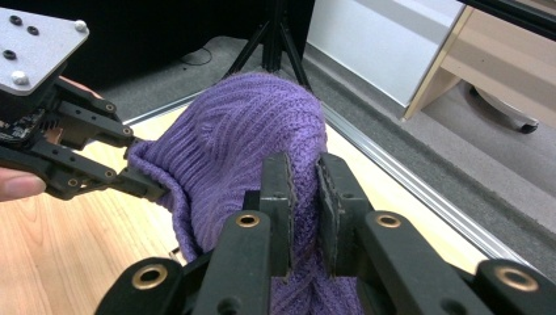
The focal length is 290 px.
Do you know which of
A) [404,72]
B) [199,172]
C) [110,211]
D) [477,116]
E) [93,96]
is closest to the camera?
[199,172]

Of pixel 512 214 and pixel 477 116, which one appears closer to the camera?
pixel 512 214

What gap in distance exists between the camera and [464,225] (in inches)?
42.95

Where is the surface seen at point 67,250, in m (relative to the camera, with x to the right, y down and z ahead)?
(-0.269, 0.119, 0.362)

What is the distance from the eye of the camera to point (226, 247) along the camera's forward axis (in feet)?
0.20

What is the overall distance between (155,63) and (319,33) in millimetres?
922

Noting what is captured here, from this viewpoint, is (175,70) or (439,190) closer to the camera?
(439,190)

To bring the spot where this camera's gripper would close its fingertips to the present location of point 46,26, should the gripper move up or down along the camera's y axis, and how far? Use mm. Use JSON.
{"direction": "up", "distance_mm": 75}

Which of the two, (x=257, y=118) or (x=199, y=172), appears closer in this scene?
(x=257, y=118)

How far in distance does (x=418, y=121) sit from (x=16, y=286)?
5.138 feet

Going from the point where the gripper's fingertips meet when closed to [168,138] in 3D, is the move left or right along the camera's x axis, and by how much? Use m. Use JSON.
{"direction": "left", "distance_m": 0.086}

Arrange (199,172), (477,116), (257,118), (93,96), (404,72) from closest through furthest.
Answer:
(257,118) → (199,172) → (93,96) → (404,72) → (477,116)

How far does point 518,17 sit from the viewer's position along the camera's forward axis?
0.71 meters

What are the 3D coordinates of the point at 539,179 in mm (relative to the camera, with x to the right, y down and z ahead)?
(1175, 98, 1269)

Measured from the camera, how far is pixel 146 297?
50 millimetres

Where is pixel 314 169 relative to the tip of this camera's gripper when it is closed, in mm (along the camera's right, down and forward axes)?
(5, -2, -7)

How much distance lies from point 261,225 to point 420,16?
1380mm

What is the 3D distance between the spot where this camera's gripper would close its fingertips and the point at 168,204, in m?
0.15

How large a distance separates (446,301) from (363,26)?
1.55 meters

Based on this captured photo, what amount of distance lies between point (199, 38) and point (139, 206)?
1386mm

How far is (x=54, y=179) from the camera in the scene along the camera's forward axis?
0.17m

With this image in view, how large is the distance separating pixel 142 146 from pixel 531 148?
1.79 meters

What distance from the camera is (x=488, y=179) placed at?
124.6 cm

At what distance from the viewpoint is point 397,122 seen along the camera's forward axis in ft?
4.72

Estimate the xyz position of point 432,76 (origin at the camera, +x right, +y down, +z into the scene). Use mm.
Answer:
(689, -358, 1263)

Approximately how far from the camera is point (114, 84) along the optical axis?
1418 millimetres

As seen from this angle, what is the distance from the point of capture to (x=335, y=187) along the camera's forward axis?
0.273 feet
